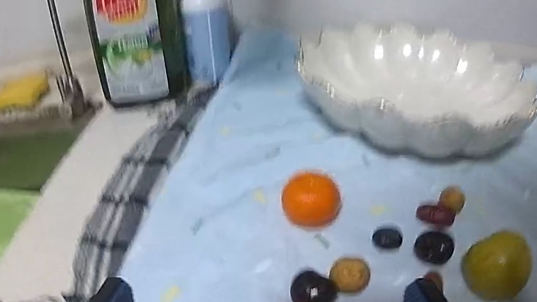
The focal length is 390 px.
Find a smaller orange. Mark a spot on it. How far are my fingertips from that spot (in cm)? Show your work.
Where the fingertips would meet: pixel (267, 278), depth ~ 13.1 cm
Smaller orange: pixel (310, 198), depth ~ 28.7 cm
Ahead = object depth - fingertip depth = 28.7 - 13.1 = 15.6 cm
Right of the fingertips ~ 3.1 cm
Down from the fingertips ~ -1.8 cm
Total distance = sqrt(ahead**2 + right**2 + down**2) = sqrt(15.6**2 + 3.1**2 + (-1.8)**2) = 16.0 cm
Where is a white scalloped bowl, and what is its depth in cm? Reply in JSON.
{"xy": [426, 94], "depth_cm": 46.6}
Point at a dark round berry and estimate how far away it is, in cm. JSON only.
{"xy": [310, 288], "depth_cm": 23.3}
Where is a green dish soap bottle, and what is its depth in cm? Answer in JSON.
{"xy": [136, 31], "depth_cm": 41.9}
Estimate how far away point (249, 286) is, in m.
0.253
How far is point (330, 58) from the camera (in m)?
0.482
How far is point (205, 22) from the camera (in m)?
0.454
